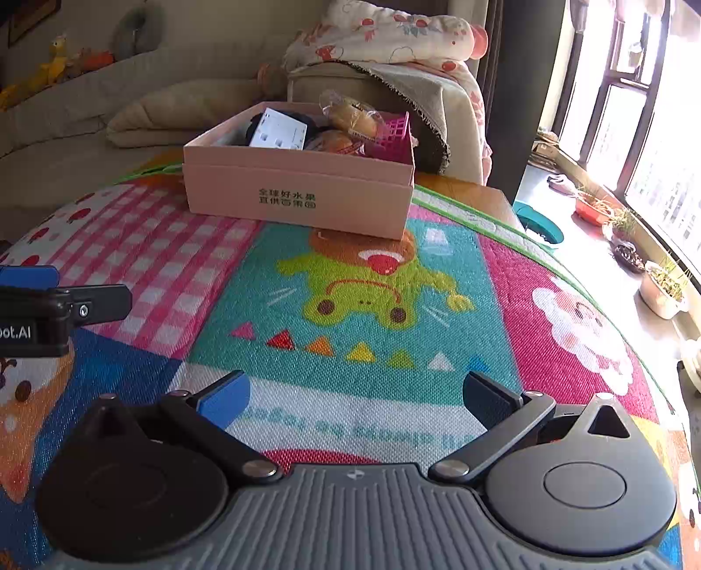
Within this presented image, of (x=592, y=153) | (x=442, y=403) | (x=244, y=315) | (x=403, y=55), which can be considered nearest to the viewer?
(x=442, y=403)

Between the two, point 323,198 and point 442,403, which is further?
point 323,198

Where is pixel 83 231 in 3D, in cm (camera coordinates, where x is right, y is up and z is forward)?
(-26.7, 6.2, 23.3)

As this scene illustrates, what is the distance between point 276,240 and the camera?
0.253 metres

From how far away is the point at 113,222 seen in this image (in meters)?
0.248

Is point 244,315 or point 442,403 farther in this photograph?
point 244,315

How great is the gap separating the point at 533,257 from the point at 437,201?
12.1cm

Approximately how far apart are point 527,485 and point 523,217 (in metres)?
1.571

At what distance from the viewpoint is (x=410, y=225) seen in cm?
29.4

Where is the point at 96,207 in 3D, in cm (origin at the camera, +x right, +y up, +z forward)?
(-28.3, 9.6, 26.4)

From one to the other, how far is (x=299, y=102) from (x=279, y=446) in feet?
1.371

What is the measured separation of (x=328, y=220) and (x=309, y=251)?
3.7cm

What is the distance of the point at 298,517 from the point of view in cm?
4.3

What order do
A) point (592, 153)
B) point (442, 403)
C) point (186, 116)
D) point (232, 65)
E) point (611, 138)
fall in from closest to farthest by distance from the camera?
1. point (442, 403)
2. point (186, 116)
3. point (232, 65)
4. point (611, 138)
5. point (592, 153)

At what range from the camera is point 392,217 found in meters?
0.257

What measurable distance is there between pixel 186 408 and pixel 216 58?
116.2 centimetres

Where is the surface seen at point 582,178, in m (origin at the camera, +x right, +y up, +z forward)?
(1.969, 1.019, 2.206)

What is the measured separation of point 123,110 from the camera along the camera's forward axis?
1.835 feet

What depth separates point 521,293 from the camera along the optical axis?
23.7 cm

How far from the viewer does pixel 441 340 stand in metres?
0.194

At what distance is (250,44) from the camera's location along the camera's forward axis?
2.550 feet

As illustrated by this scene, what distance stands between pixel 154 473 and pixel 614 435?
0.114 metres

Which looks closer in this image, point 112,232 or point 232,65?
point 112,232
